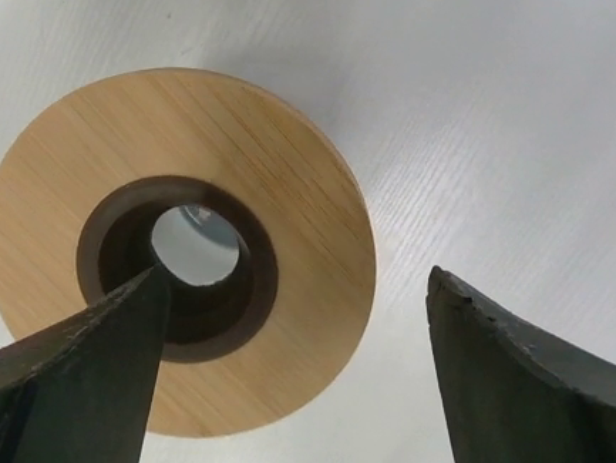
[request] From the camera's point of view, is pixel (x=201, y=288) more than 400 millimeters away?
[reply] No.
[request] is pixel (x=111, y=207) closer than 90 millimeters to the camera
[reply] No.
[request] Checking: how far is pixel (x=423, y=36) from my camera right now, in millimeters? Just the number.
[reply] 275
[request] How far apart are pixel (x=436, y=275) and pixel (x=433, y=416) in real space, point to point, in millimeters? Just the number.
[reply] 232
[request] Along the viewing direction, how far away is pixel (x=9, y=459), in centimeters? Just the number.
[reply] 6.9
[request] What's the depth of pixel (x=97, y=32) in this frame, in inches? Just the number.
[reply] 11.1
